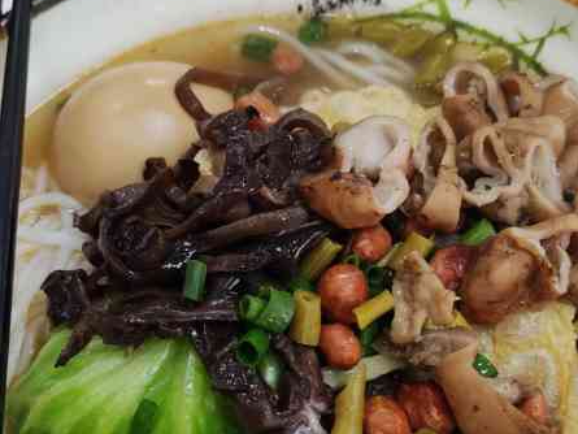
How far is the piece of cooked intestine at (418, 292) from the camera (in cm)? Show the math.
Endpoints: (415, 250), (411, 344)
Actual size ≈ 2.2 cm
Apparent size = sqrt((415 - 411)^2 + (344 - 250)^2) = 94 px
Focal length ≈ 870 px
Depth = focal length * actual size / apparent size = 870 * 2.2 / 94 = 20.4 cm
